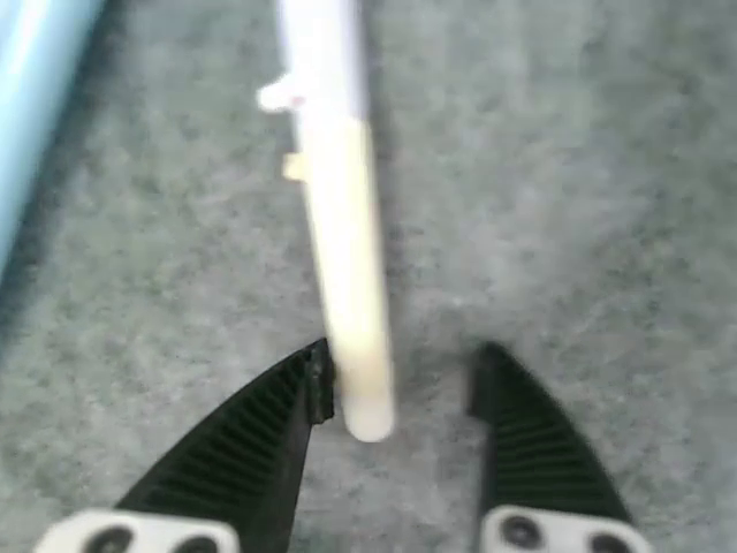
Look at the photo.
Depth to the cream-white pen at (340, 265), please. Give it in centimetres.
10.1 cm

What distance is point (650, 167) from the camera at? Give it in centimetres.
10.5 cm

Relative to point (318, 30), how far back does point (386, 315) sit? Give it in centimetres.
3.0 cm

